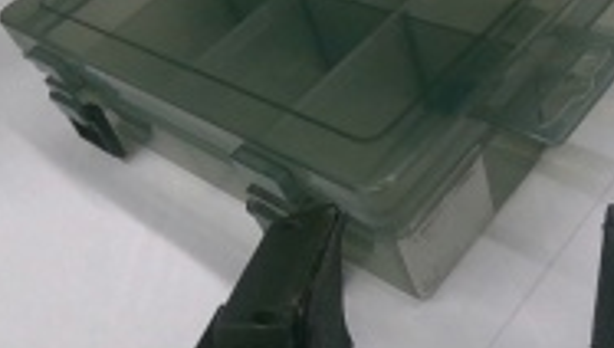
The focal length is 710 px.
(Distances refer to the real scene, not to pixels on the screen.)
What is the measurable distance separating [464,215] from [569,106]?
4.3 centimetres

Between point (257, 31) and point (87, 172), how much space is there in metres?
0.094

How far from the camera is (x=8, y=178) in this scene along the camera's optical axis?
1.003 feet

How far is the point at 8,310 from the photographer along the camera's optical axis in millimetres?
254

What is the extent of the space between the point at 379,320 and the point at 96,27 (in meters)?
0.140

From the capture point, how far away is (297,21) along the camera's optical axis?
257 mm

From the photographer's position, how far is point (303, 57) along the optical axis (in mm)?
264

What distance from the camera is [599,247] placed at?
0.187 metres

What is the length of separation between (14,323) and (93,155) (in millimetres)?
75

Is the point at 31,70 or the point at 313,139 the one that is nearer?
the point at 313,139

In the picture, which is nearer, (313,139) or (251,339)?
(251,339)

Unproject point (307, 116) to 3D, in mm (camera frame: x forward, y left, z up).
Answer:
(188, -1, 14)

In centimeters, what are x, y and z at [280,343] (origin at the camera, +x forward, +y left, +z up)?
(7.6, 0.3, -1.8)

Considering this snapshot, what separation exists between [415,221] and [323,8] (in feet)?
0.336

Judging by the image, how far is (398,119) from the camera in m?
0.176

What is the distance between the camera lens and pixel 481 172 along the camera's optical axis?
0.188 metres

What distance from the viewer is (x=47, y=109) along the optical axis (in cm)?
33.1

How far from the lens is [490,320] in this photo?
0.184 metres

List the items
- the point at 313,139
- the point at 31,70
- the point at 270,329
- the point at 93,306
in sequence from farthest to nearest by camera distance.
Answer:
1. the point at 31,70
2. the point at 93,306
3. the point at 313,139
4. the point at 270,329

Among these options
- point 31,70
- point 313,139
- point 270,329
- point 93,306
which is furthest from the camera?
point 31,70

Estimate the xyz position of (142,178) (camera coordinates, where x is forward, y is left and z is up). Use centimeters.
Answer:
(27.6, 5.9, -0.3)

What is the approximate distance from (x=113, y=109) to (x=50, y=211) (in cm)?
4.7
